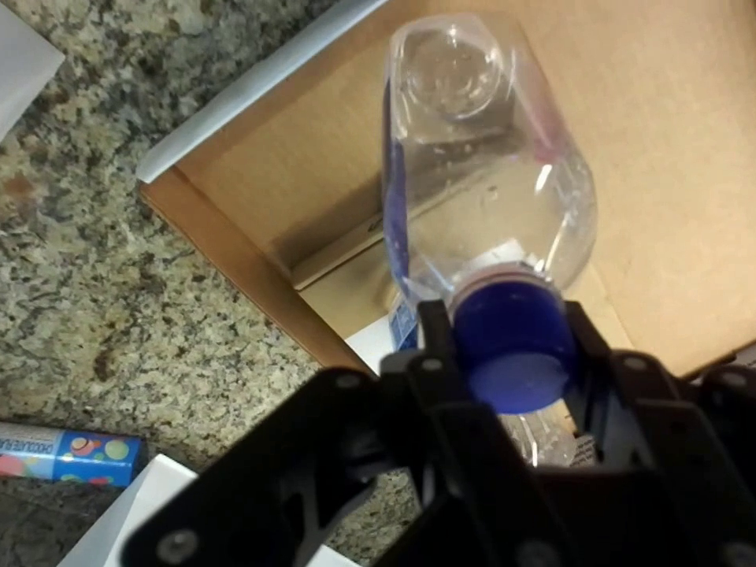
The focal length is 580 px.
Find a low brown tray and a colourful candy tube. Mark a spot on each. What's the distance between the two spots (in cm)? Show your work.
Low brown tray: pixel (694, 180), depth ≈ 36.8 cm
Colourful candy tube: pixel (9, 448), depth ≈ 39.6 cm
Offset in the image plane ≈ 48.9 cm
Depth offset = 39.6 - 36.8 = 2.8 cm
Straight-line distance = √(offset in the image plane² + depth offset²) = √(48.9² + 2.8²) = 49.0 cm
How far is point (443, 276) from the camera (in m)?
0.18
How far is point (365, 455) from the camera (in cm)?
11.9
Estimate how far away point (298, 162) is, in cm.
33.0
